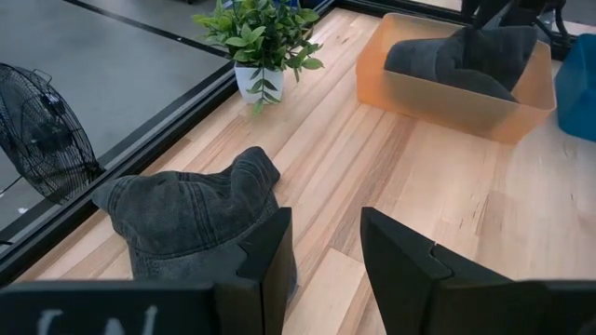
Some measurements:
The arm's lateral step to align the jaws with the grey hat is 11 cm to the left.
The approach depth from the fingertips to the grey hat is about 14 cm.
